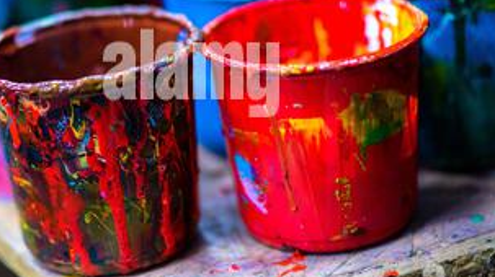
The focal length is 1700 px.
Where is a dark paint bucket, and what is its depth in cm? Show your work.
Position in the image: (97, 140)
Edge pixels: (67, 13), (126, 271)
Apparent span = sqrt((126 - 67)^2 + (271 - 13)^2) = 265 px
Physical span ≈ 16.1 cm
Depth = focal length * physical span / apparent span = 1700 * 16.1 / 265 = 103.3 cm
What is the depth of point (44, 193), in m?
1.031
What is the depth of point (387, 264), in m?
1.023
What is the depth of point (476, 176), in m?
1.102
